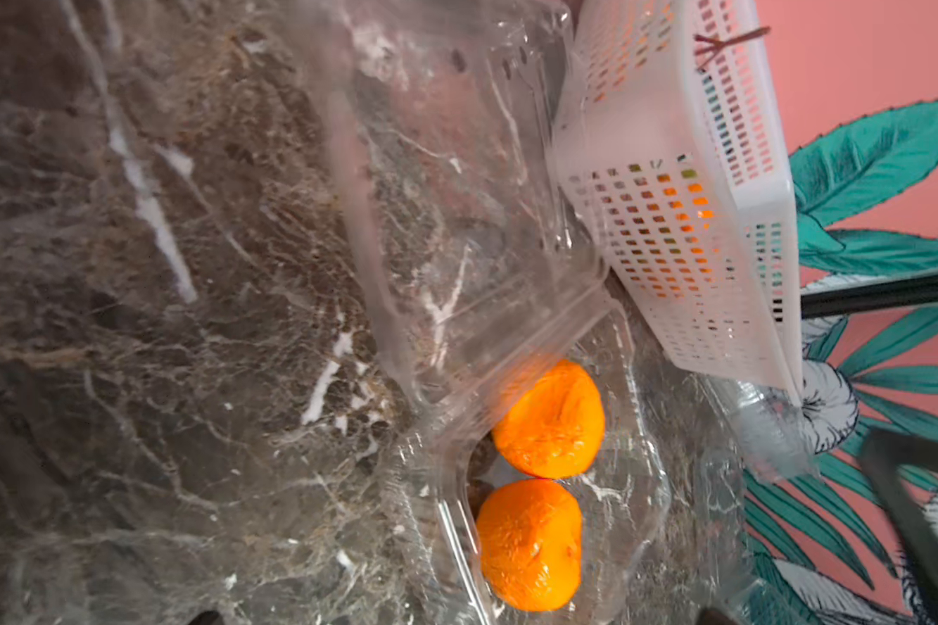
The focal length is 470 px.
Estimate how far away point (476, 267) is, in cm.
26.1
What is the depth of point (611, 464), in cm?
36.7
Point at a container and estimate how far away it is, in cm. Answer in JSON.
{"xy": [436, 39], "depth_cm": 25.2}
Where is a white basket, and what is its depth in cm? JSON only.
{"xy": [671, 169], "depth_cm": 26.6}
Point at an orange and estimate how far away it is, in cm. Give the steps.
Pixel: (530, 512)
Edges: (481, 552), (581, 539)
Size in pixels = √((581 − 481)² + (552 − 539)²) = 101 px
True size ≈ 4.7 cm
Depth = focal length × true size ÷ size in pixels = 470 × 4.7 ÷ 101 = 21.9 cm
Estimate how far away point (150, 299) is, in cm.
14.1
